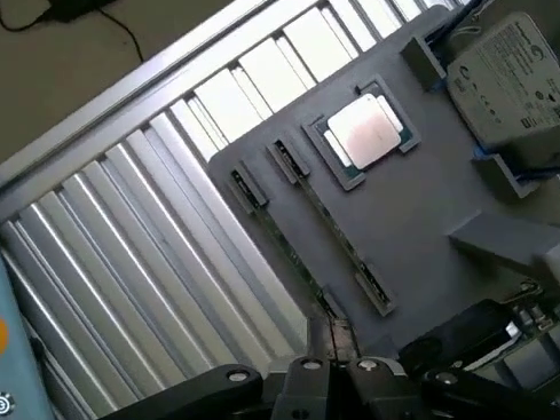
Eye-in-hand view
Estimate depth: the grey holder at (432, 221). I need it in centimetres. Digits only.
Answer:
32.4
the depth at the surface at (276, 222), in centimetres? Digits only.
Answer:
32.8
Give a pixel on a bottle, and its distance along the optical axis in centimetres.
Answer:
Bottle not found.
Give a pixel on any ram, and its distance along the optical axis in centimetres.
Answer:
(299, 260), 32.9 cm
What's the z-distance of the surface at (331, 342) from the camera, in centimetres? Digits only.
Answer:
13.4
What is the true 3D distance from the surface at (166, 10) to the hard drive at (523, 73), in centimetres? Digits only.
Answer:
110.2
So how far away from us is the shiny chip in this picture, in centimetres? Digits only.
Answer:
30.8
